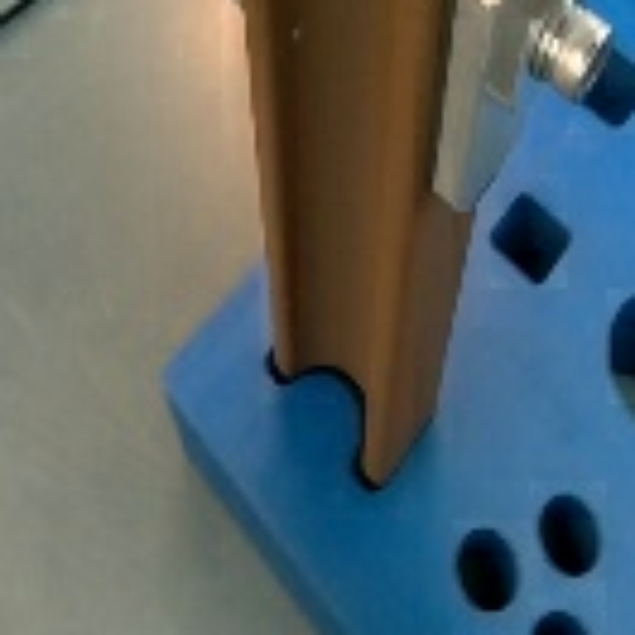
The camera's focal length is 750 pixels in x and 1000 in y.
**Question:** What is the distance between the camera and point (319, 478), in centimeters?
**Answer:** around 23.6 cm

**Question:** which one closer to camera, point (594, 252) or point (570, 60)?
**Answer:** point (570, 60)

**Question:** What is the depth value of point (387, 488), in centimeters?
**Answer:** around 23.4 cm

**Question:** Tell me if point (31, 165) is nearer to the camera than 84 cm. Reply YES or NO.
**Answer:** YES

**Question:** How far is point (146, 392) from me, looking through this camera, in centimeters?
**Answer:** around 30.2 cm

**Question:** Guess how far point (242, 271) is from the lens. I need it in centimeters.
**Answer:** around 32.1 cm

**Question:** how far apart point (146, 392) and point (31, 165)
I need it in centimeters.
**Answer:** around 10.9 cm

